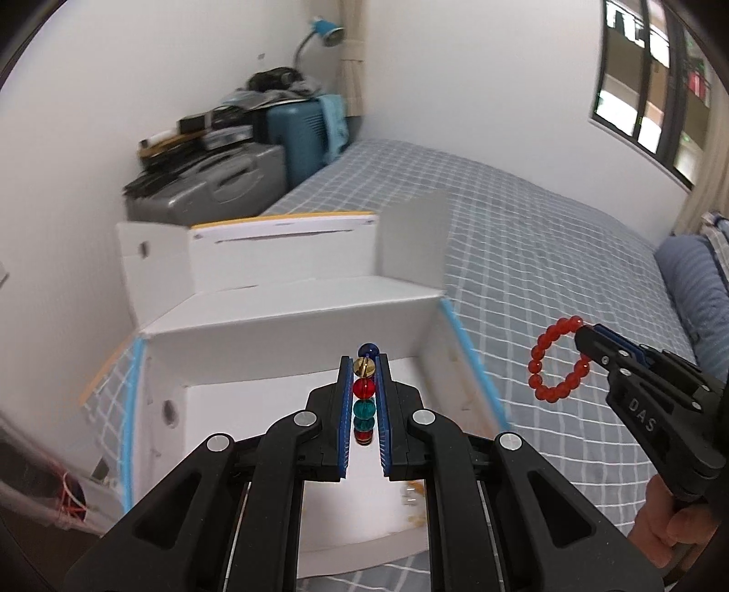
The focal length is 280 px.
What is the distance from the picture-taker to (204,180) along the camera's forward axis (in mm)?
526

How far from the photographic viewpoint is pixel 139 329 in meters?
0.22

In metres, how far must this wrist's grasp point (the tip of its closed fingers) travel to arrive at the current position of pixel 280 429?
0.07

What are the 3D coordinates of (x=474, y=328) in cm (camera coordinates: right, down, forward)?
(18.6, 4.9, 44.0)

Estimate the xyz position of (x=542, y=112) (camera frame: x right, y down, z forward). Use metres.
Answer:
(0.716, -0.740, 0.750)

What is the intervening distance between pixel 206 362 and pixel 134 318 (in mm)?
100

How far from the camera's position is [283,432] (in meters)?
0.06

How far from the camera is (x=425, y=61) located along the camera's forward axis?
2.617 ft

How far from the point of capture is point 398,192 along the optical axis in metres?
0.82

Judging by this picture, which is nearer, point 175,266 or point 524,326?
point 175,266

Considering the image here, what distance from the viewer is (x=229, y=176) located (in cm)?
59.5

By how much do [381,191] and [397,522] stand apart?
0.82 m

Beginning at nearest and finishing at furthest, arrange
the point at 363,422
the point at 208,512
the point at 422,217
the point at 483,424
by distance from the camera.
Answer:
the point at 208,512 < the point at 363,422 < the point at 483,424 < the point at 422,217

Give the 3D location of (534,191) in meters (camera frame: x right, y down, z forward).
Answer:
(0.690, -0.431, 0.908)

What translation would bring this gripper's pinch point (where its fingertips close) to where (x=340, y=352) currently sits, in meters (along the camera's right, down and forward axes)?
(-0.026, 0.029, 0.201)

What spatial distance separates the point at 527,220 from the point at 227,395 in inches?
37.14

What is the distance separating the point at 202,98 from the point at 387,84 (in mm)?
736

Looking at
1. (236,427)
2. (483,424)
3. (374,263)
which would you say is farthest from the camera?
(374,263)

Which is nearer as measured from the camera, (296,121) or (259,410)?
(259,410)

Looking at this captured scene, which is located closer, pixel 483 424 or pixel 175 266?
pixel 483 424

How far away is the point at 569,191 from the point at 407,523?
1.28 metres

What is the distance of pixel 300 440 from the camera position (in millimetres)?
63

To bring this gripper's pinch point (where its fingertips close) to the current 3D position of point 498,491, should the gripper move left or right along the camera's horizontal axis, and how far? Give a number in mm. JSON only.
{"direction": "right", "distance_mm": 32}

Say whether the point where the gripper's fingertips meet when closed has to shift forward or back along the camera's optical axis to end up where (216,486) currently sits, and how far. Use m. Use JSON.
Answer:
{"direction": "back", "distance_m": 0.087}

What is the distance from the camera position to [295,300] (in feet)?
1.01

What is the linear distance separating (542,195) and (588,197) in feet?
0.89

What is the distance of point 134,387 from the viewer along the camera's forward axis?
0.19 meters
